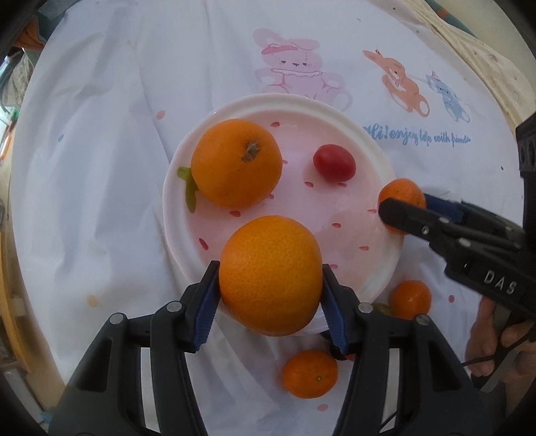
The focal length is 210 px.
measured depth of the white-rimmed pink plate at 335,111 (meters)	0.18
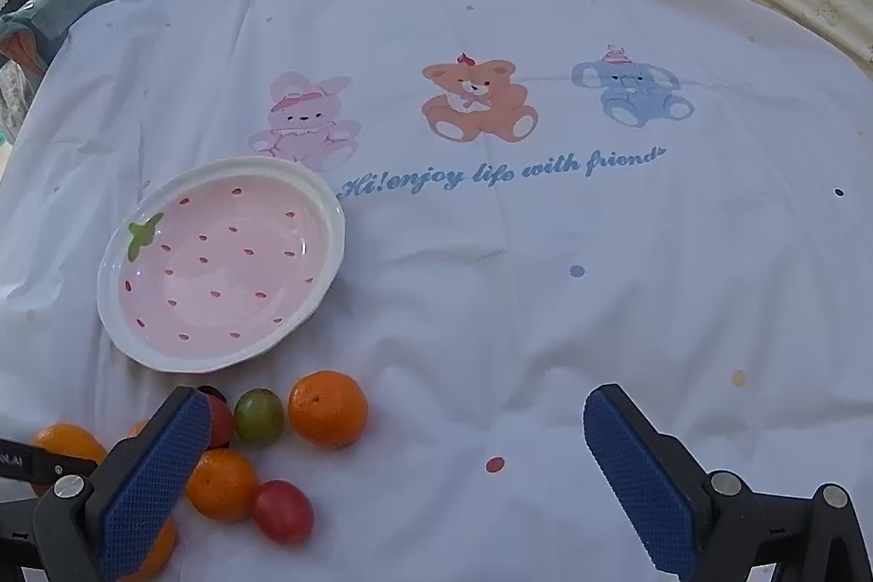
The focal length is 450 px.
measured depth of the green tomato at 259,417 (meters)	0.24
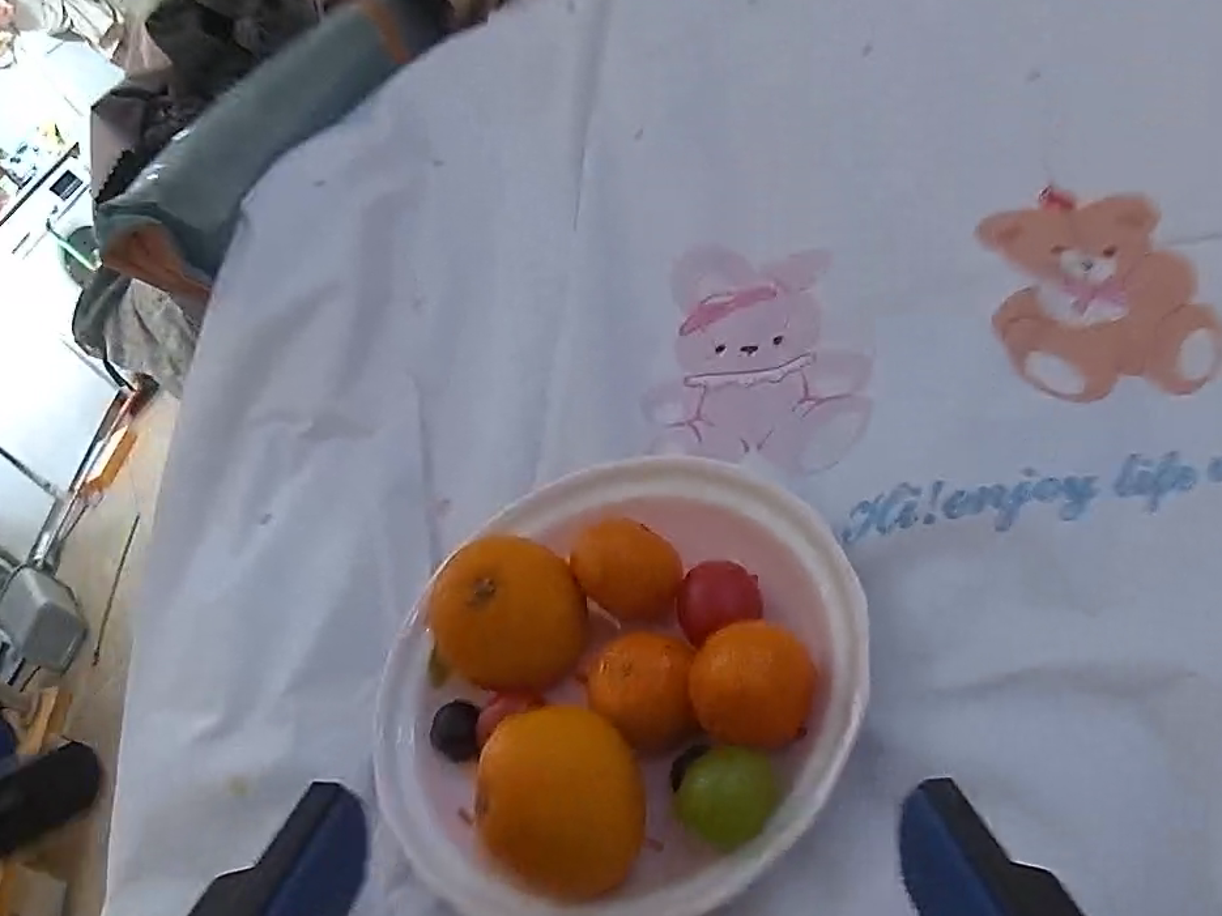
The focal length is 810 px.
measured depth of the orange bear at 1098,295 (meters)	0.29
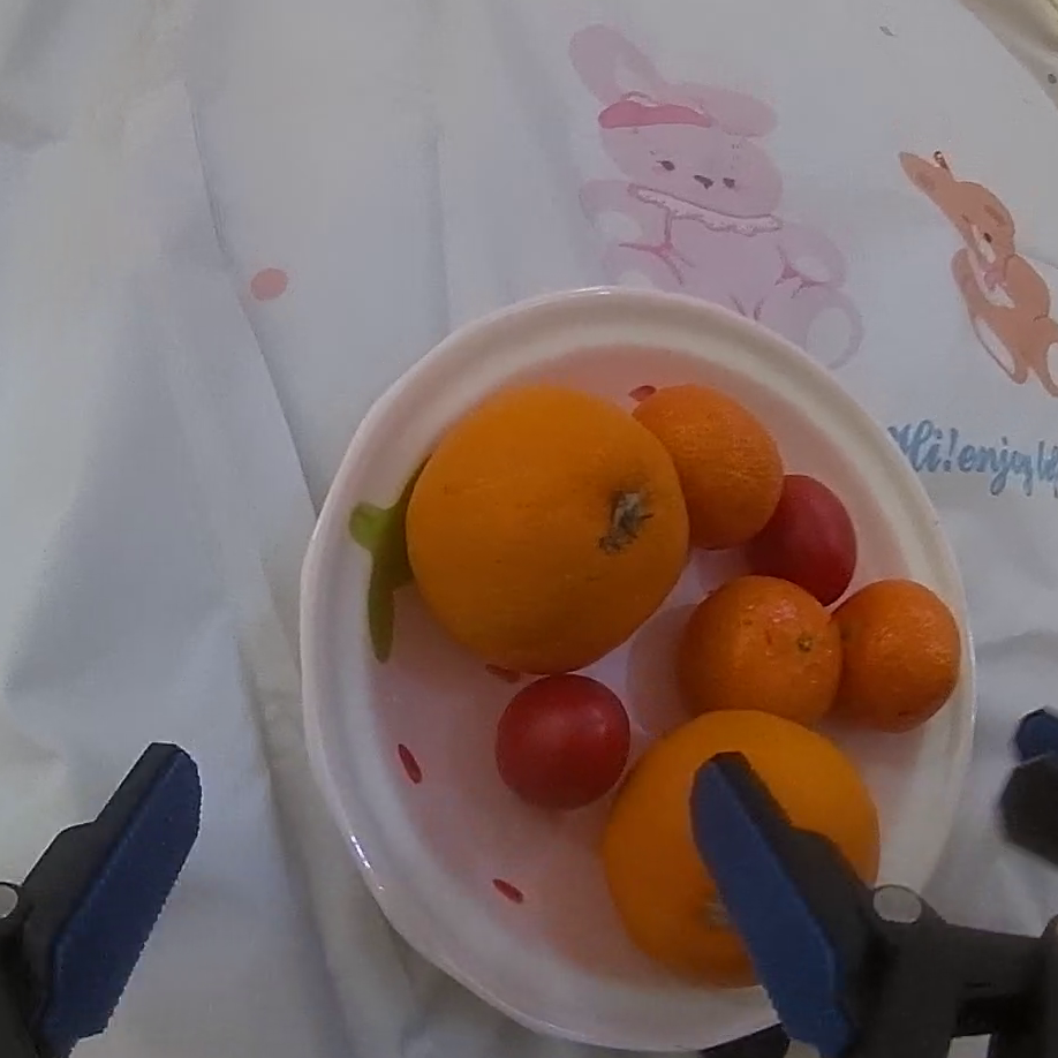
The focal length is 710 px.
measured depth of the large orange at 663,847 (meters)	0.13
